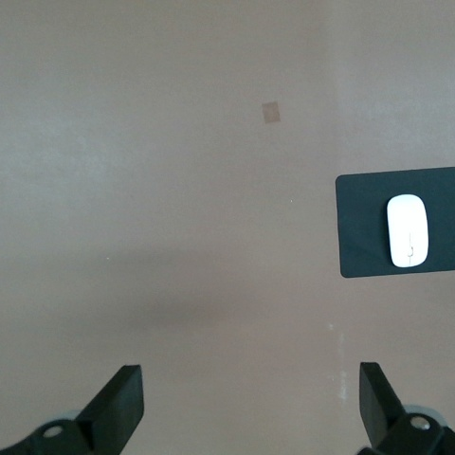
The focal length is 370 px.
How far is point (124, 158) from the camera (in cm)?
56.3
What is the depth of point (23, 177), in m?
0.57
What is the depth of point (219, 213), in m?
0.57
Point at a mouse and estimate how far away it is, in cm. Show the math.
Position in the image: (407, 213)
Edges: (405, 194), (411, 267)
Size in the image = √((411 − 405)² + (267 − 194)²) = 73 px
True size ≈ 11.4 cm
Distance from the camera = focal length × true size / size in the image = 370 × 11.4 / 73 = 57.8 cm
